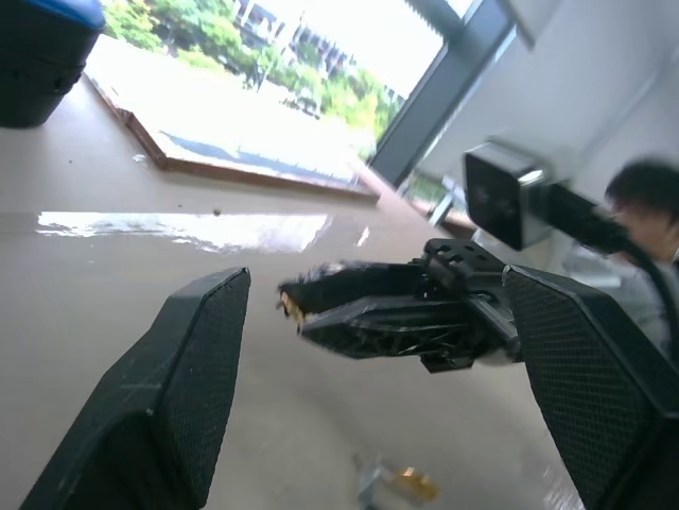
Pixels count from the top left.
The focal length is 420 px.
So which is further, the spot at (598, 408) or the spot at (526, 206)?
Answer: spot at (526, 206)
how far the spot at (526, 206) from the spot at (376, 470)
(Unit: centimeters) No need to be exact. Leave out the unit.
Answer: 17
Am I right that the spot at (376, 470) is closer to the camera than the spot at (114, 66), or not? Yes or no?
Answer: yes
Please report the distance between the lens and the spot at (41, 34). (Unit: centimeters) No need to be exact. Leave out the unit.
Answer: 23
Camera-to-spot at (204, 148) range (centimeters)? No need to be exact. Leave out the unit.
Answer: 42
